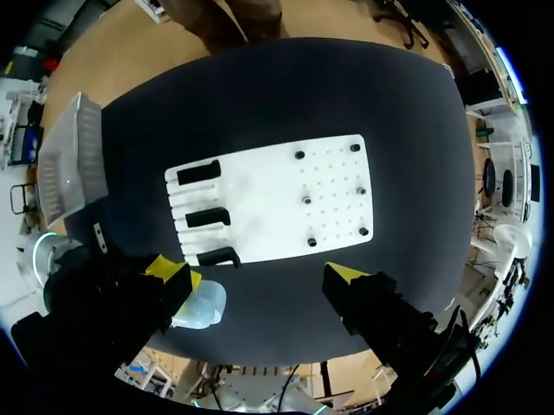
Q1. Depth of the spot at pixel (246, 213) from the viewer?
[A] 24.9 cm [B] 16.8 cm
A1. [A] 24.9 cm

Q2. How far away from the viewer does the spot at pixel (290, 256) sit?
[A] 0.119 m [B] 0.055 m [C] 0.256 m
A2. [C] 0.256 m

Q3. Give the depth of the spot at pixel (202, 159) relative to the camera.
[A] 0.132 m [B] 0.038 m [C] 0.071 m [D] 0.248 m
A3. [D] 0.248 m

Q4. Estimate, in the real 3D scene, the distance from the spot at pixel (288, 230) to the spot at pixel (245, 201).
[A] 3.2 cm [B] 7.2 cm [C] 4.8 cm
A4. [B] 7.2 cm

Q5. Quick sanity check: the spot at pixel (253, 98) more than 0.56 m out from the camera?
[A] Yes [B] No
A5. [B] No

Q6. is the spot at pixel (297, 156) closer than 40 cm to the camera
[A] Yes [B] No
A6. [A] Yes

